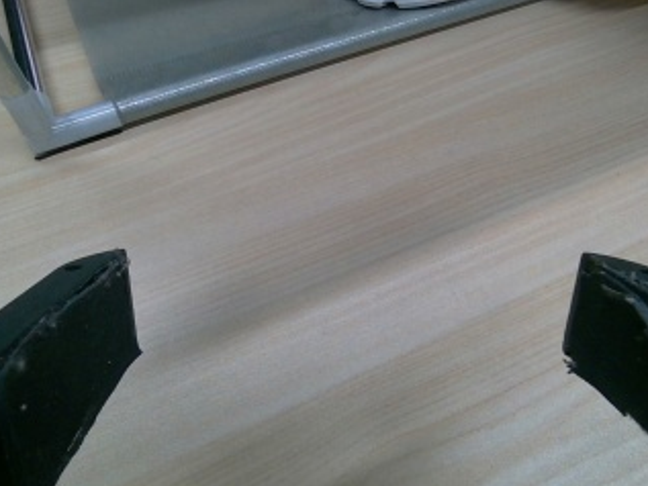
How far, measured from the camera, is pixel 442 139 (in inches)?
7.33

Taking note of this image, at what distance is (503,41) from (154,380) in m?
0.219

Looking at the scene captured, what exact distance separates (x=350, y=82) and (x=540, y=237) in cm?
10.5

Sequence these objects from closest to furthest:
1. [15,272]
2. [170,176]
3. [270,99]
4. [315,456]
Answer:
[315,456]
[15,272]
[170,176]
[270,99]

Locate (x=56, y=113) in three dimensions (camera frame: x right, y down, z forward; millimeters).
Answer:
(-115, -56, 185)

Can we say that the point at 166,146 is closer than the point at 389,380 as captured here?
No

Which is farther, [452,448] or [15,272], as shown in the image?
[15,272]

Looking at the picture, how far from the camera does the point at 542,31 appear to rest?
0.228 meters

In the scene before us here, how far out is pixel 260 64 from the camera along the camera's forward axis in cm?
19.5

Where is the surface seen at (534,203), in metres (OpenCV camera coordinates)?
(0.080, -0.015, 0.171)

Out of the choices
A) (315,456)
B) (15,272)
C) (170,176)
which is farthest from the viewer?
(170,176)

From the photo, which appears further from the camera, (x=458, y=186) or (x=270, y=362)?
(x=458, y=186)

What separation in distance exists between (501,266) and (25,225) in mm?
171

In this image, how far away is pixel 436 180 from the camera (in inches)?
6.88

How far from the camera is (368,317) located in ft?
0.473

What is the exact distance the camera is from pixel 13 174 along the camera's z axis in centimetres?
16.8

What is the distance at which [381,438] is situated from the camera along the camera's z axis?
12.5 cm

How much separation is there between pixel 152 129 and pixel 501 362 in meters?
0.158

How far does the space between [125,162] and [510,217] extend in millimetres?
150

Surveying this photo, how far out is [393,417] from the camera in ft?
0.421

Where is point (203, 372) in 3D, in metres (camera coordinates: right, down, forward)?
(-0.036, 0.039, 0.132)

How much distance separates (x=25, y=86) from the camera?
0.152 metres

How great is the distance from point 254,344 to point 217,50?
0.140 m
